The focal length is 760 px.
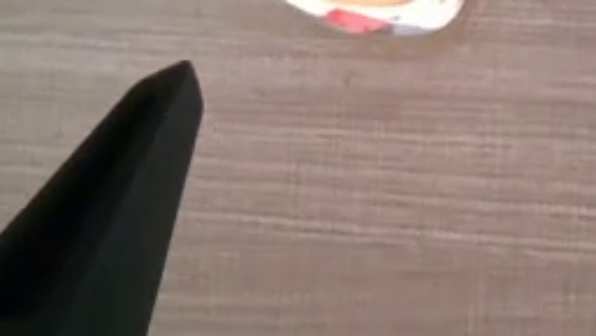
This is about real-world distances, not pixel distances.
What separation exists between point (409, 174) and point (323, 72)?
0.052 metres

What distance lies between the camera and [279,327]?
30.3 centimetres

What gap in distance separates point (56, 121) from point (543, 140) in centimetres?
19.4

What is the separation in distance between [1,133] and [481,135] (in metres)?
0.194

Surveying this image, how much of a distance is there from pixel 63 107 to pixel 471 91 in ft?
0.538

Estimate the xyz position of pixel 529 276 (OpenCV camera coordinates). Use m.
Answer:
(0.087, 0.041, 0.279)

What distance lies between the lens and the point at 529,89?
27.6 cm

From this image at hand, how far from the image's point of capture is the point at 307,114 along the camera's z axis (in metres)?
0.298

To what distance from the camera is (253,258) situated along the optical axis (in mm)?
305

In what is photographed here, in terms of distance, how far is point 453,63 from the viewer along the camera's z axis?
0.928 feet

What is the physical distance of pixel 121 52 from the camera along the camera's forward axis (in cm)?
31.8

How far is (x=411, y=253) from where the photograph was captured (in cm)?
28.9

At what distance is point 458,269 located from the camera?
0.285 metres

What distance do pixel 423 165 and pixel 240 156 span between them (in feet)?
0.236

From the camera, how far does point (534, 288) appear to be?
27.9 centimetres

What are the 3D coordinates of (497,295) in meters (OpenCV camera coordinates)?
(0.076, 0.048, 0.282)

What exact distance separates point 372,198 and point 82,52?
5.18 inches

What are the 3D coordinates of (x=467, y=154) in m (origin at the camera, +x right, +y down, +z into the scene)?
(0.064, -0.005, 0.283)
